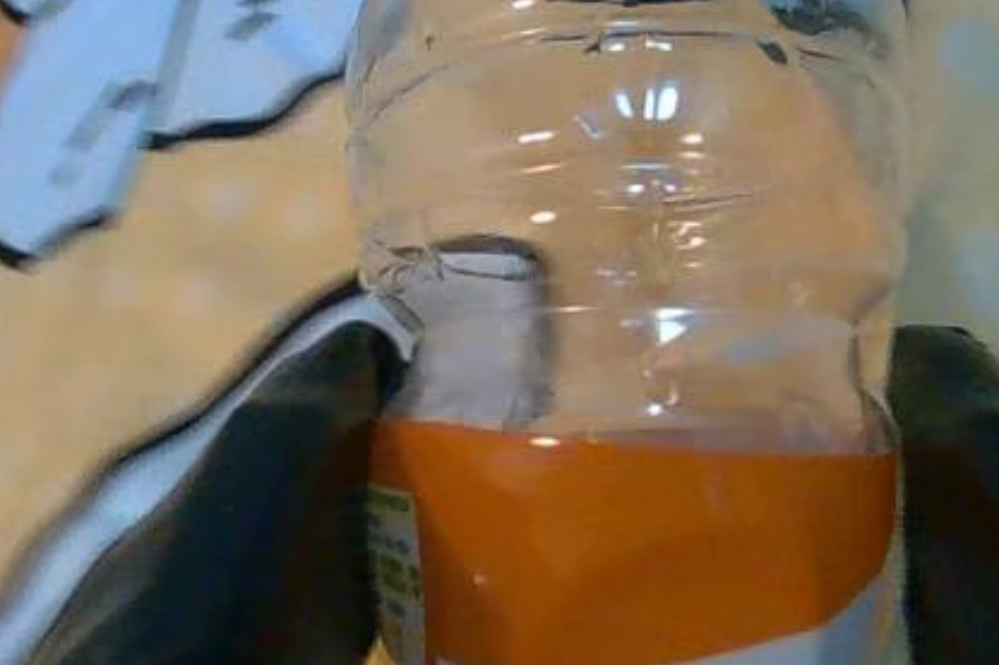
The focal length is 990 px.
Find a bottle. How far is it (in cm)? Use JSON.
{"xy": [635, 330], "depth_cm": 7.8}
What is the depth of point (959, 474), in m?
0.074
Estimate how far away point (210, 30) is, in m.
0.252
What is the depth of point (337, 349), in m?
0.092
